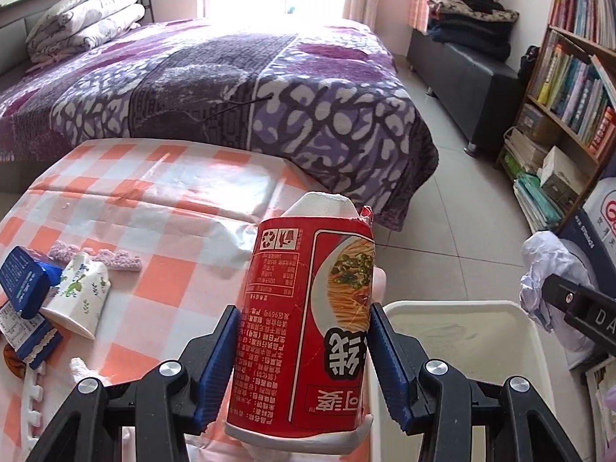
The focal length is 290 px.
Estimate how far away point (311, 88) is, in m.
0.443
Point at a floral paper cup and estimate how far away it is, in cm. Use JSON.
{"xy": [79, 294], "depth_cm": 21.8}
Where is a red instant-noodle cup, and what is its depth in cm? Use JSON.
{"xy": [310, 330], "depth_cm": 9.4}
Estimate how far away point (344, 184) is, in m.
0.493
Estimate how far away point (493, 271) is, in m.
0.660
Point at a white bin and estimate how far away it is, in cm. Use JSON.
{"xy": [457, 320], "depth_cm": 30.1}
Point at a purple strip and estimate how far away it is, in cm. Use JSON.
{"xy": [96, 254], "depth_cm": 29.0}
